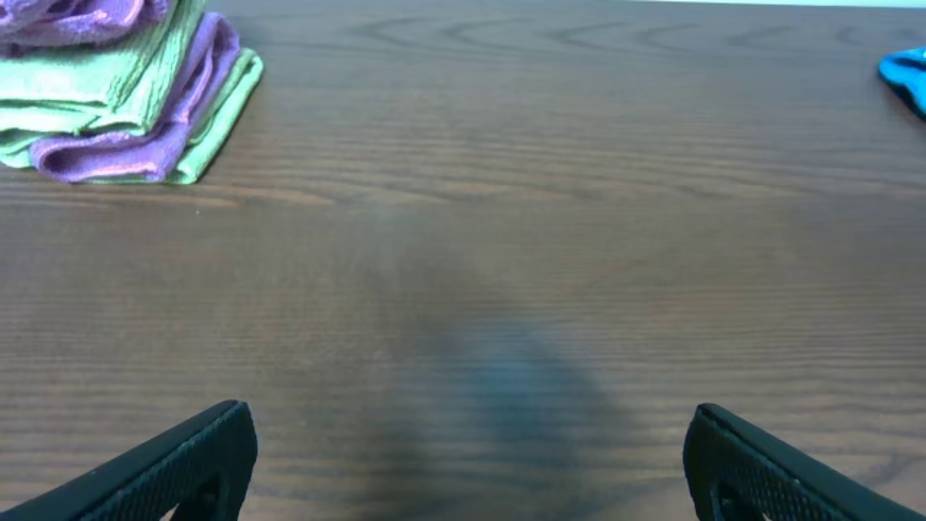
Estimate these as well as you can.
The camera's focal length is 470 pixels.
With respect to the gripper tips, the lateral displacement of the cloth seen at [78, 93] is twenty-one centimetres left.
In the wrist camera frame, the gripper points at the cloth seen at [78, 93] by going up.
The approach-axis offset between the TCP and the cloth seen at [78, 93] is nineteen centimetres.
